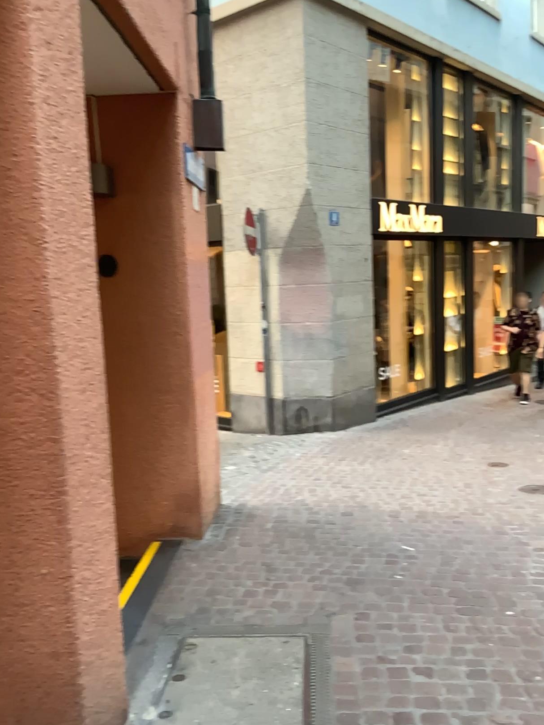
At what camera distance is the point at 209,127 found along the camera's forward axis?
476 centimetres

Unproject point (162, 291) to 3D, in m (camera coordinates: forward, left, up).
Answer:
(4.45, 0.68, 0.44)

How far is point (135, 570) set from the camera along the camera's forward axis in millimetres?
3790

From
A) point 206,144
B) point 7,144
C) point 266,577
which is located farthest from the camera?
point 206,144

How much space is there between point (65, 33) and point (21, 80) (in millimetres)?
168

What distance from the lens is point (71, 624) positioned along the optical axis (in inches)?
82.9

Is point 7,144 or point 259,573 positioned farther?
point 259,573

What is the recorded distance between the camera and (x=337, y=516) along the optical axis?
487 centimetres

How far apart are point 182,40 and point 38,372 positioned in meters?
3.20

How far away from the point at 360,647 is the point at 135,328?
227 cm

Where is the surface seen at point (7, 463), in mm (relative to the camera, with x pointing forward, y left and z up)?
(1999, 734, -280)

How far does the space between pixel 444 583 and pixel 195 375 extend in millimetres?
2021

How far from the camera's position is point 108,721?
2243 mm

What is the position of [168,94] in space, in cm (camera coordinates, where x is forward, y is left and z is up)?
(415, 60, 156)

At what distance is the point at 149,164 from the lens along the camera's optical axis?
426 centimetres

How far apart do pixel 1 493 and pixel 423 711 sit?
1.63 metres

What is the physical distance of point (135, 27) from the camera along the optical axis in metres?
2.93

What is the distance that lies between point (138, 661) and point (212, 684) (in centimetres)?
38

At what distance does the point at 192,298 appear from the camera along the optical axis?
4602 mm

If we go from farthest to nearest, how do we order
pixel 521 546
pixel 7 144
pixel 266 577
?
pixel 521 546 → pixel 266 577 → pixel 7 144

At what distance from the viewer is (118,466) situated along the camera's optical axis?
4400 mm

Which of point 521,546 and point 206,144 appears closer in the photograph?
point 521,546
